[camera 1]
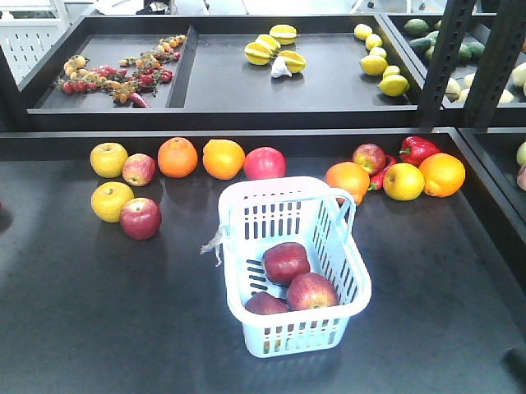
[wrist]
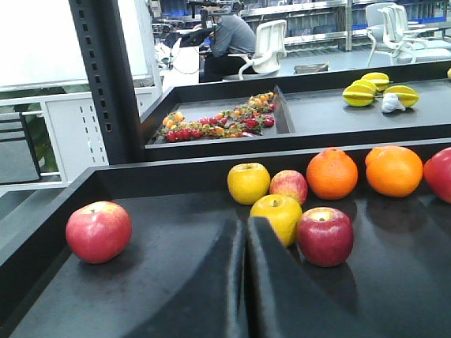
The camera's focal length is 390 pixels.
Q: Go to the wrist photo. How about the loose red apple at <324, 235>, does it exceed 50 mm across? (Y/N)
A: Y
